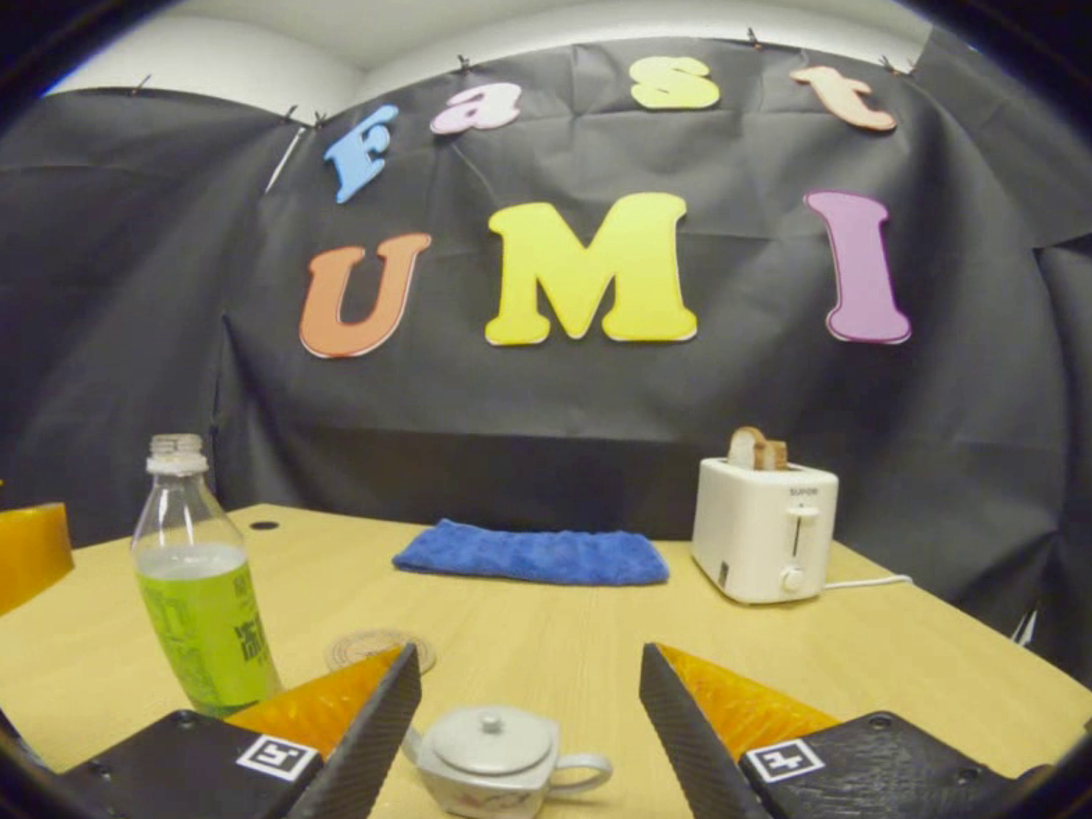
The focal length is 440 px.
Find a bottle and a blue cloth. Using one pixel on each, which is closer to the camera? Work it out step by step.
Bottle: pixel (190, 553), depth ~ 14.9 cm
Blue cloth: pixel (555, 557), depth ~ 57.6 cm
Compare the depths: 14.9 < 57.6
Answer: bottle
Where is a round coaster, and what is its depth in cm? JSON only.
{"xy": [369, 641], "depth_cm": 33.7}
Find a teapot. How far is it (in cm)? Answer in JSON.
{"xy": [486, 759], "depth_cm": 14.0}
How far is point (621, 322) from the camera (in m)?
0.69
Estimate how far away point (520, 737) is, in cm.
15.7
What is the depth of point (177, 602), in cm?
13.6
